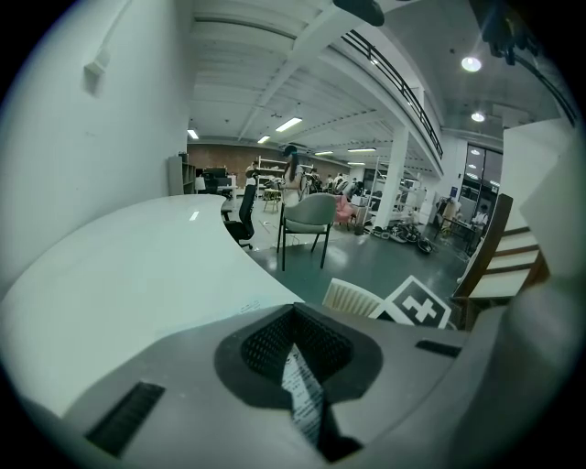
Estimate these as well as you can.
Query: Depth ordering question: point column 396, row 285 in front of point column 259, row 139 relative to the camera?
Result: Yep
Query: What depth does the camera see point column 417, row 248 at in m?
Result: 2.45 metres
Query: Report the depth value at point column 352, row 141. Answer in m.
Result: 4.32 metres
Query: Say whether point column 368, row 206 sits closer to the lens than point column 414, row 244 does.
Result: Nope
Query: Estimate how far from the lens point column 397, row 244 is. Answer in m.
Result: 2.58 metres
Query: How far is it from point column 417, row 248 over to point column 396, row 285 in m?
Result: 2.01 metres
